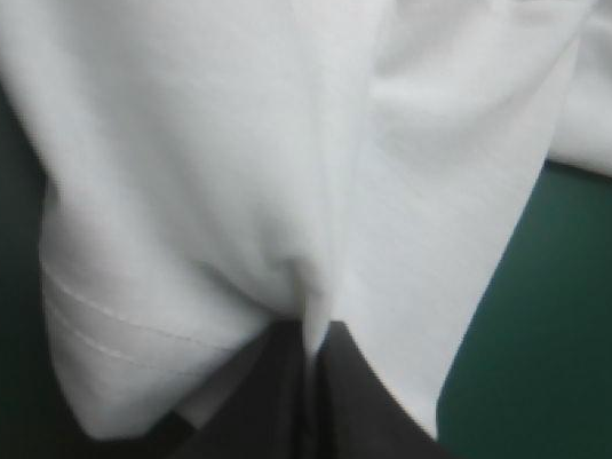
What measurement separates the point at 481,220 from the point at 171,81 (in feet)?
0.279

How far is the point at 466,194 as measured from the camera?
0.144 m

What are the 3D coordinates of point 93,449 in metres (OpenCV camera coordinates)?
(-0.041, 0.042, 0.111)

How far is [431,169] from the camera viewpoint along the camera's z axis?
0.456ft

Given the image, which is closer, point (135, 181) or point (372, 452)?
point (372, 452)

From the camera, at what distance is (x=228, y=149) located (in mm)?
107

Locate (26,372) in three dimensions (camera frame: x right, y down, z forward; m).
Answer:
(-0.052, 0.027, 0.108)

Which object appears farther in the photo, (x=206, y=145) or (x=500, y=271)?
(x=500, y=271)

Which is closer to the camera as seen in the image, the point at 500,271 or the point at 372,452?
the point at 372,452

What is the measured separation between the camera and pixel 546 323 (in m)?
0.155

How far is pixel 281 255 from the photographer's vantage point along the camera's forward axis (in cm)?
11.1

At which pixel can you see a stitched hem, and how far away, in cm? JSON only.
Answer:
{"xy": [119, 332], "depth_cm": 10.4}

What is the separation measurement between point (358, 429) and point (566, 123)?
118mm

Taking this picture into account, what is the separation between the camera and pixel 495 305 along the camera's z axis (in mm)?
150

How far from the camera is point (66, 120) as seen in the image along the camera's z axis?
0.105 meters

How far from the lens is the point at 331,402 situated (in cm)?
8.7

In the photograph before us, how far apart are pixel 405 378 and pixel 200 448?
0.072 m
